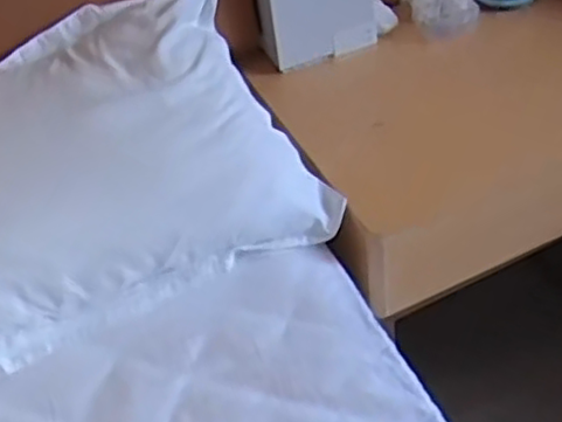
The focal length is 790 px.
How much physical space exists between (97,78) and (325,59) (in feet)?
1.22

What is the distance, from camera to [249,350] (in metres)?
0.89

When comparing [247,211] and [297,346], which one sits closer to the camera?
[297,346]

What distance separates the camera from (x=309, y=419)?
82.5cm

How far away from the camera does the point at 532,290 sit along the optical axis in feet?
5.33

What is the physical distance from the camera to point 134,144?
936mm

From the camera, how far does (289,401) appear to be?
839 millimetres

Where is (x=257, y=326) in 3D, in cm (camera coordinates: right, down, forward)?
(-2.7, 13.3, 90.3)

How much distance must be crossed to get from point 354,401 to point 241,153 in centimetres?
33.5

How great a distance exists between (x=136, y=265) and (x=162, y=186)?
3.87 inches

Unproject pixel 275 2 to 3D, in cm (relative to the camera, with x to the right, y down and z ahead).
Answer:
(-0.8, -30.6, 115.6)

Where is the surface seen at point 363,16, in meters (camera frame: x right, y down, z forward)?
(0.131, -0.306, 1.233)

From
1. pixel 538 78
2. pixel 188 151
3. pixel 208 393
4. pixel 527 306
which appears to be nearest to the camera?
pixel 208 393

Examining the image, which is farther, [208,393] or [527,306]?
[527,306]

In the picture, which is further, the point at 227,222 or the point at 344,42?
the point at 344,42

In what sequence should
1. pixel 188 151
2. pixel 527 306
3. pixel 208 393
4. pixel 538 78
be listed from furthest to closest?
pixel 527 306, pixel 538 78, pixel 188 151, pixel 208 393

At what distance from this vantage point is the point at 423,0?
4.285 feet

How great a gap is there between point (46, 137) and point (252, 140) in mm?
246

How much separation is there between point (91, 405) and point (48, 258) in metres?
0.17

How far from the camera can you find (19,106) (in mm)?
943

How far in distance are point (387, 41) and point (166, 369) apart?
2.140ft

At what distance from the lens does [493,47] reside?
1.25m

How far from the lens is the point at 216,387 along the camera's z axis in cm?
86.3
